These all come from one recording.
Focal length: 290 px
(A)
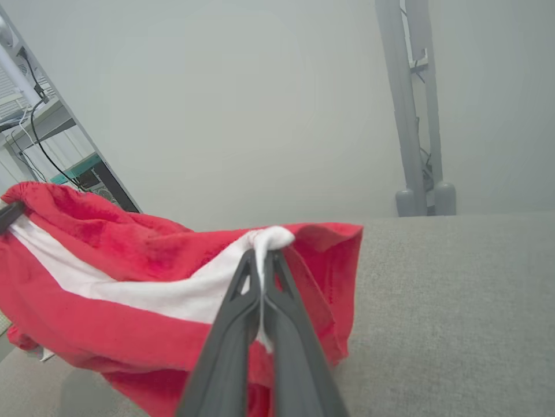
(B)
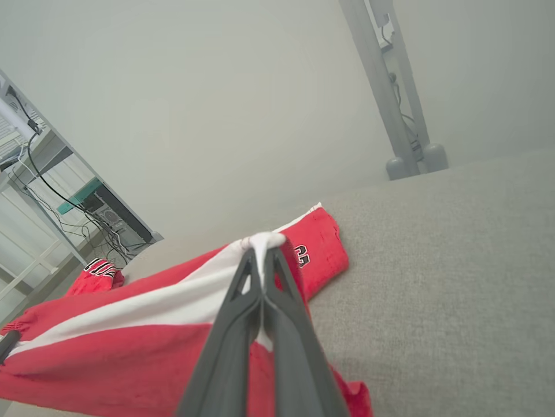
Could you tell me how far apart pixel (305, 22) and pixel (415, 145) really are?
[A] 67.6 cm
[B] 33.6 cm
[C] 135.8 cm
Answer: [B] 33.6 cm
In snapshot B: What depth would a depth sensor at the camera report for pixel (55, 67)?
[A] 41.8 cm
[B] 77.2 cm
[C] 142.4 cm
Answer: [B] 77.2 cm
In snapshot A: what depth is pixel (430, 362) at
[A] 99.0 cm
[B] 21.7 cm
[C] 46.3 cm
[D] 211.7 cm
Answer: [B] 21.7 cm
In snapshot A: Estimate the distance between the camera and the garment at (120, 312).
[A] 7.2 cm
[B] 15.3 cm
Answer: [B] 15.3 cm
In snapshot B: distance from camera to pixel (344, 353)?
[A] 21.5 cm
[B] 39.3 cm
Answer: [A] 21.5 cm
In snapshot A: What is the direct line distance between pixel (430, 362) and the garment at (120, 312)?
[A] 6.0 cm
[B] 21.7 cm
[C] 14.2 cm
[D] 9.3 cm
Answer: [B] 21.7 cm
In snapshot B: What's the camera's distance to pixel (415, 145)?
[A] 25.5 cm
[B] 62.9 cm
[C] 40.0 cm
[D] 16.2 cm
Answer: [B] 62.9 cm
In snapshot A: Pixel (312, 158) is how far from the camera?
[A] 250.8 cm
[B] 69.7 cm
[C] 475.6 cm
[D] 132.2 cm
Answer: [B] 69.7 cm
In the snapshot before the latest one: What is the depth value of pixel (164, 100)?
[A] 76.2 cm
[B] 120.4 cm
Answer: [A] 76.2 cm
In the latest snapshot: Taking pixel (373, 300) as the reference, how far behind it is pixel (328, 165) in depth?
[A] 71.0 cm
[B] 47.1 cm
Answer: [B] 47.1 cm
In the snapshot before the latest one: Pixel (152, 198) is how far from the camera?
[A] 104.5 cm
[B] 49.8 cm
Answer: [A] 104.5 cm
